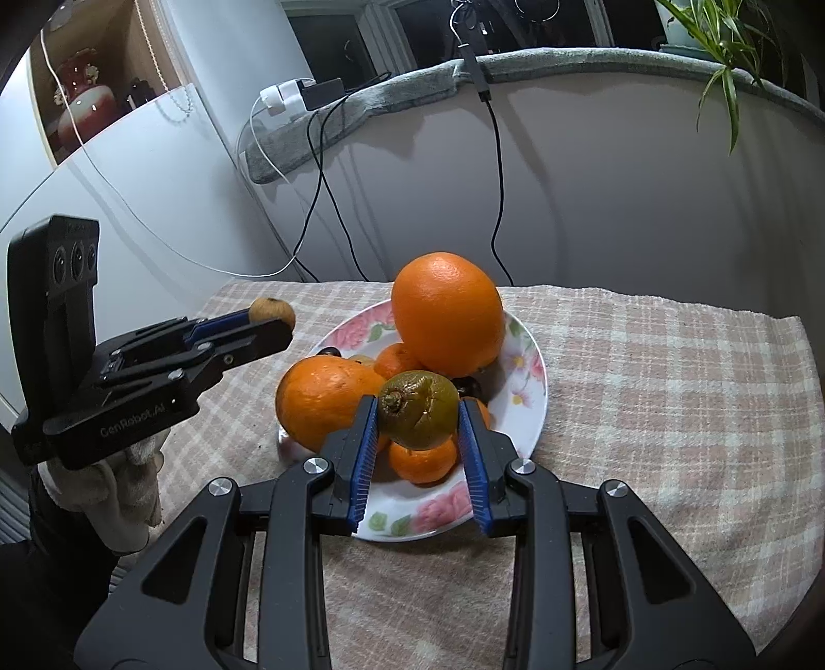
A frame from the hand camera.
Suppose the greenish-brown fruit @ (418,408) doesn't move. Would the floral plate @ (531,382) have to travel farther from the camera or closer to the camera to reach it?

Closer.

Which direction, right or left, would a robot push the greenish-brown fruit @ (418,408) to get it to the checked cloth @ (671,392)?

Right.

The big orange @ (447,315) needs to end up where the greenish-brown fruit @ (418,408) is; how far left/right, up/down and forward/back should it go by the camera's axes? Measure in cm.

Left: 1.6 centimetres / down: 3.5 centimetres / back: 5.7 centimetres.

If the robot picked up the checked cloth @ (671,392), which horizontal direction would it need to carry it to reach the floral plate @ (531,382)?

Left.

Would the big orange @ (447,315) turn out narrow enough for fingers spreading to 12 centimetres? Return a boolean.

True

